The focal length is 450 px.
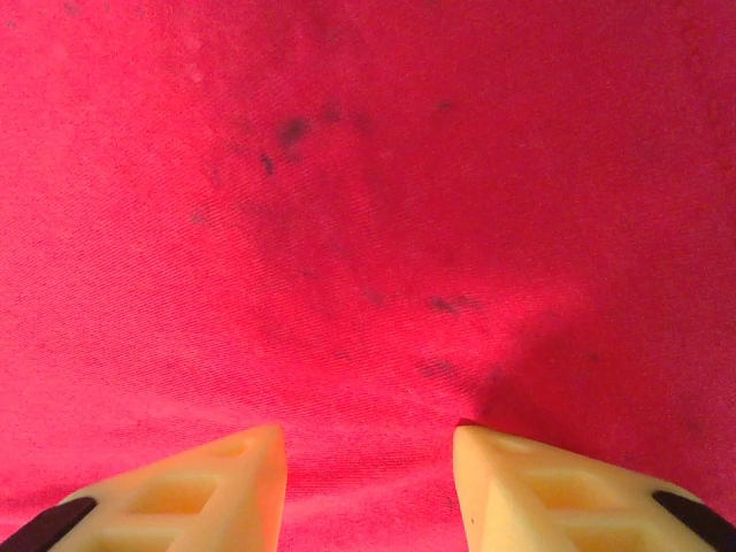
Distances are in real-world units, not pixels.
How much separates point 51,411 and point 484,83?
0.406 feet

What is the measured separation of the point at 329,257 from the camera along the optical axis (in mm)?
83

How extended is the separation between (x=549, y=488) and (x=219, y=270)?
6.9cm

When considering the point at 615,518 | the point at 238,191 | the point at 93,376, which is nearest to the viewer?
the point at 615,518

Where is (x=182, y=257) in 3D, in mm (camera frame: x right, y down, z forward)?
(-36, -4, 89)

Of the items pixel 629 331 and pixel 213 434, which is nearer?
pixel 629 331

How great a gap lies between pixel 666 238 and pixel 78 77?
3.93 inches

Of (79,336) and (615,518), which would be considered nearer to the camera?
(615,518)

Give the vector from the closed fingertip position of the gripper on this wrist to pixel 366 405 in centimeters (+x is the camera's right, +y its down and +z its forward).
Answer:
(-0.1, -0.8, 0.2)

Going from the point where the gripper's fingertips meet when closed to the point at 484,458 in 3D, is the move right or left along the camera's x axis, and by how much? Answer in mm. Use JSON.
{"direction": "right", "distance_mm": 18}

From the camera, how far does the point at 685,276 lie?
0.069 metres

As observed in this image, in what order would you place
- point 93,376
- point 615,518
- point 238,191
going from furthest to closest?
point 93,376
point 238,191
point 615,518

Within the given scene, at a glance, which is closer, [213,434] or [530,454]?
[530,454]

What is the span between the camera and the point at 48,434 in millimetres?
117

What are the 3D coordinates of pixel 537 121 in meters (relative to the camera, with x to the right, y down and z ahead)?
(0.026, -0.023, 0.066)

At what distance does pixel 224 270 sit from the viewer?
0.288 ft

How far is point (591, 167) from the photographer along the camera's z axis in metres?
0.067

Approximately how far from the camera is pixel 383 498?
10.7 cm

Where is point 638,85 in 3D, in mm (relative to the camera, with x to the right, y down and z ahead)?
(38, -26, 61)

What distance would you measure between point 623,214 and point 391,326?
0.043 meters

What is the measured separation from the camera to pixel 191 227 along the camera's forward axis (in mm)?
86

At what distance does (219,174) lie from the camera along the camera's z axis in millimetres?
81

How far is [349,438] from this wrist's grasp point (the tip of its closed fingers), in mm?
9

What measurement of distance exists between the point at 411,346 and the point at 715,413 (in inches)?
2.08

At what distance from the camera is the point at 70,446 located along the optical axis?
0.391 feet

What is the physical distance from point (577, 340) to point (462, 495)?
0.037 m

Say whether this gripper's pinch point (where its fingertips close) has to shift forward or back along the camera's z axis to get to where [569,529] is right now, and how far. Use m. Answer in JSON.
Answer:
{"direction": "back", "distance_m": 0.036}
